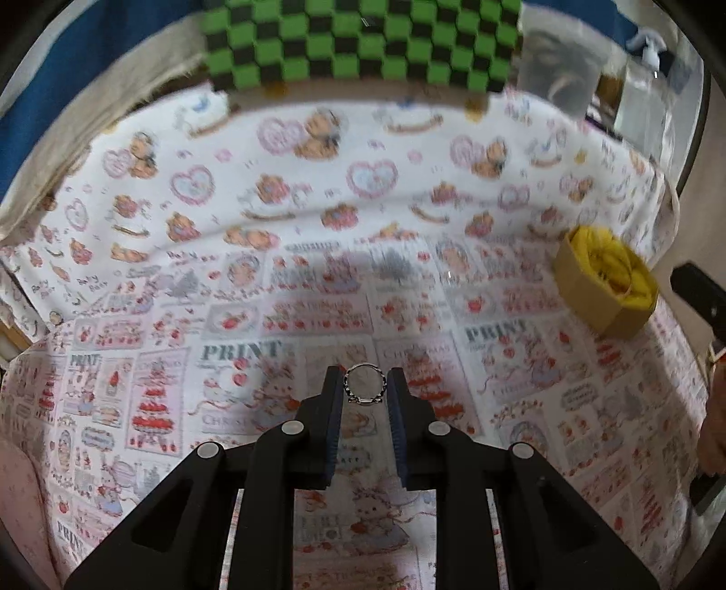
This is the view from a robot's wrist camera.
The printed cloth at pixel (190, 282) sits 20.2 centimeters from the camera.
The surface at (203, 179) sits 16.0 centimeters from the camera.
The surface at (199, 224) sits 18.8 centimeters from the camera.
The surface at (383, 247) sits 23.0 centimeters from the camera.
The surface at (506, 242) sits 24.5 centimeters from the camera.
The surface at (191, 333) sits 16.8 centimeters from the camera.
